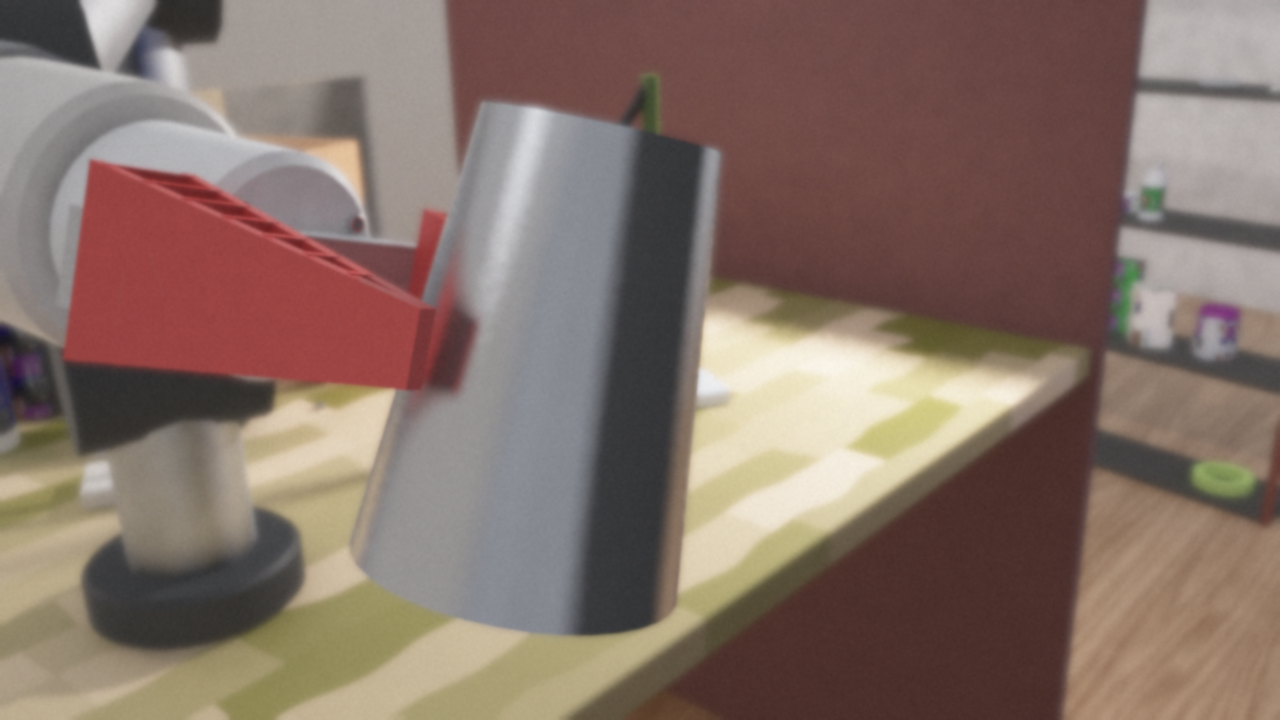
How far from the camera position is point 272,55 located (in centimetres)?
410.8

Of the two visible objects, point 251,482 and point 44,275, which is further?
point 251,482

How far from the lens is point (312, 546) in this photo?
0.81m

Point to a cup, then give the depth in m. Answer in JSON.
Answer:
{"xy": [552, 383], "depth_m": 0.193}

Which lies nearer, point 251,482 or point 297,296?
point 297,296

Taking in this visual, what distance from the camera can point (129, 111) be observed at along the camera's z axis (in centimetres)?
27.9

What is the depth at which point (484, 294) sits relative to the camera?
19.6 centimetres

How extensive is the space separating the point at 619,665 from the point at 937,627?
0.84 metres

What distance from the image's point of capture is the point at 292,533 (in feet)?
2.46

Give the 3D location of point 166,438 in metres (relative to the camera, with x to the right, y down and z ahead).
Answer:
(-0.282, 0.047, 0.669)

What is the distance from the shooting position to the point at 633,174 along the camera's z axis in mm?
194

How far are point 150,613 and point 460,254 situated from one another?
0.57 metres

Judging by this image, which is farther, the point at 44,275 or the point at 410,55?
the point at 410,55

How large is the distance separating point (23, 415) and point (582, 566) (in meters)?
1.02

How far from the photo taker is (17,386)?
103.4 centimetres

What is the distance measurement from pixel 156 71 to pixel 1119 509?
2158 mm

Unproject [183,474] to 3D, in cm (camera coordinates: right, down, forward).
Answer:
(-27.6, 6.9, 67.9)

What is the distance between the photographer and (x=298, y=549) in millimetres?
739
